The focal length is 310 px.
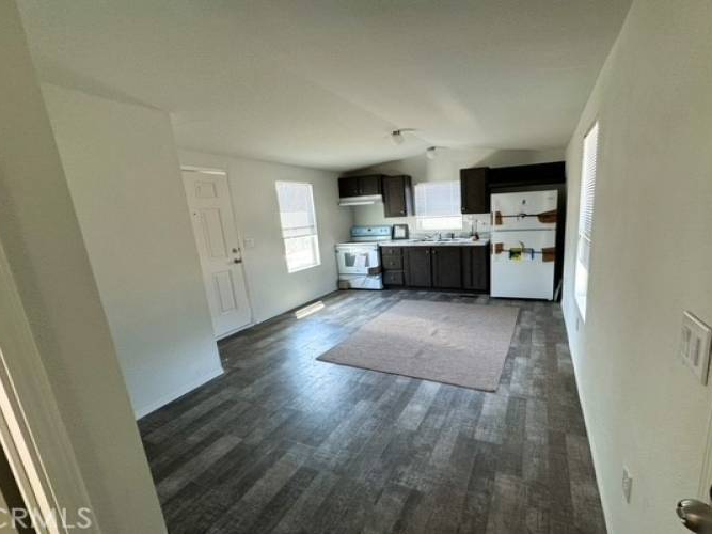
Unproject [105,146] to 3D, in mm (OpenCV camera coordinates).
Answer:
(-1736, -842, 2314)

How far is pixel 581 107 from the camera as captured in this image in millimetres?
2296

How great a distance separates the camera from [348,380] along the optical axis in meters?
2.78

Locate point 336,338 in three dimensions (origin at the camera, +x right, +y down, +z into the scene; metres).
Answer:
(-0.21, 0.87, 3.77)

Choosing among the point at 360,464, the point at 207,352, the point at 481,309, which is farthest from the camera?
the point at 481,309

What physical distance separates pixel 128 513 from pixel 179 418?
73.2 inches

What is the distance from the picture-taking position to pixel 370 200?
5.77 metres

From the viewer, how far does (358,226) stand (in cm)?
636

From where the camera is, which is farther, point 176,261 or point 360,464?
point 176,261

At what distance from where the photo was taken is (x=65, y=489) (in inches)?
27.3

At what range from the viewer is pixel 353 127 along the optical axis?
3486mm

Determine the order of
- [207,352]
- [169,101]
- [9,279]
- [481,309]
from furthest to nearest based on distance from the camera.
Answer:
1. [481,309]
2. [207,352]
3. [169,101]
4. [9,279]

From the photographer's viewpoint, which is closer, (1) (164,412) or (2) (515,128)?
(1) (164,412)

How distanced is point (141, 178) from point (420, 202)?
14.3 ft

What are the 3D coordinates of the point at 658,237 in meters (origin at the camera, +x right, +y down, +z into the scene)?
(0.88, -0.09, 0.81)

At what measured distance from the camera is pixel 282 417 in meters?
2.36

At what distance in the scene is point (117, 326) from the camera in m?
2.41

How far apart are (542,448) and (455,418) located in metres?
0.55

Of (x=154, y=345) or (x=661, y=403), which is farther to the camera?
(x=154, y=345)

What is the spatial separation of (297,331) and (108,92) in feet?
9.52

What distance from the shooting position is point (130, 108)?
2421 millimetres

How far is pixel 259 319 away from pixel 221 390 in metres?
1.70

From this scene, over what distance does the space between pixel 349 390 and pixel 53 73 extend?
9.25ft
